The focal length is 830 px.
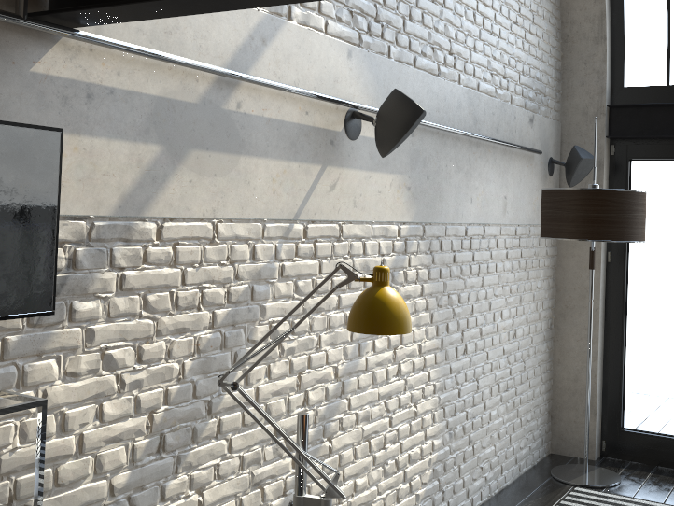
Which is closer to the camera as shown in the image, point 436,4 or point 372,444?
point 372,444

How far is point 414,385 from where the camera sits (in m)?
4.28

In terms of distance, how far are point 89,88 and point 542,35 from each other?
4.11 m

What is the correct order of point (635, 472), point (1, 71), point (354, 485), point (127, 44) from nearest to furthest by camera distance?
1. point (1, 71)
2. point (127, 44)
3. point (354, 485)
4. point (635, 472)

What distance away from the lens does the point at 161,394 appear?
2754 millimetres

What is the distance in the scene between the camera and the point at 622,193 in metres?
4.13

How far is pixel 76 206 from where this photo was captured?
7.92ft

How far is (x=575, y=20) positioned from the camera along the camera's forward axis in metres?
6.01

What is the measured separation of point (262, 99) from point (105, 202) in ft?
2.74

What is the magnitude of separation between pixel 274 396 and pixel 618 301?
3.66 metres

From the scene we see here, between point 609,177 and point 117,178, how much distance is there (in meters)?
4.51

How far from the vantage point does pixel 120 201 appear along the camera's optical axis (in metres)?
2.55

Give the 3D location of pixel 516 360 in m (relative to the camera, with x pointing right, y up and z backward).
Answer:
(1.21, -0.73, -5.56)

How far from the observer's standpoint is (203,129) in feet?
9.31

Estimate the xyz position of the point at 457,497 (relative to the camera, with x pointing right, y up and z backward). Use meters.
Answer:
(0.70, -1.40, -4.84)

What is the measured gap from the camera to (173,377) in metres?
2.80

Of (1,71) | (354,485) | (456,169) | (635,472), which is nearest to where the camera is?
(1,71)

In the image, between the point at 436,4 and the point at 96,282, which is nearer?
the point at 96,282

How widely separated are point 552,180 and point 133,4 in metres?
4.53

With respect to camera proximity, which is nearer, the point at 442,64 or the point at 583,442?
the point at 442,64

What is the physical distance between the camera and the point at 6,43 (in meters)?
2.19

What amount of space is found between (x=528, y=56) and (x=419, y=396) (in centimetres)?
254

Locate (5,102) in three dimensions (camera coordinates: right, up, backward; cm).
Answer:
(-87, 40, -220)
